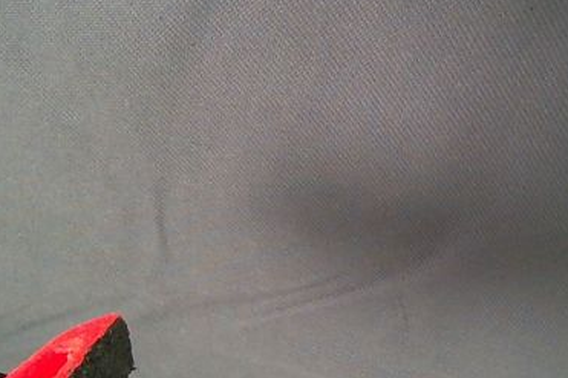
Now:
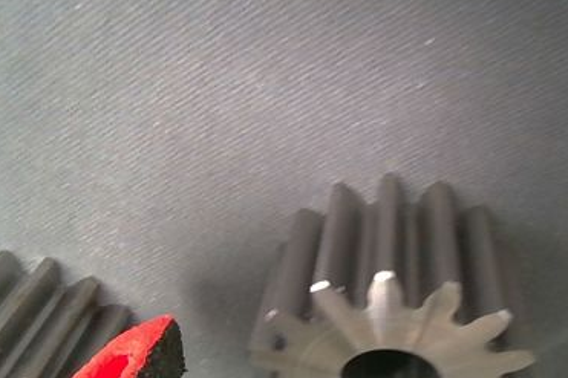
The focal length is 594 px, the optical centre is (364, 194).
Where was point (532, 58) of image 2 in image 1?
out of view
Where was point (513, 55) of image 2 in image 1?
out of view
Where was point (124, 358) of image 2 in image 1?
on the gripper
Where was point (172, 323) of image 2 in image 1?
on the gripper
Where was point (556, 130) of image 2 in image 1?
out of view
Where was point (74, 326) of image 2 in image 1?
out of view
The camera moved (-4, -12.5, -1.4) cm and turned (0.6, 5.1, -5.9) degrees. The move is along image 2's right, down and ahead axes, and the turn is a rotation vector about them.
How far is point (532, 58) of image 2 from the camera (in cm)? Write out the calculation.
In image 1: out of view, so can't triangulate
Depth by eye ≈ 8.7 cm
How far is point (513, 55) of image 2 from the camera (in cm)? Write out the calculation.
In image 1: out of view, so can't triangulate
Depth by eye ≈ 8.7 cm
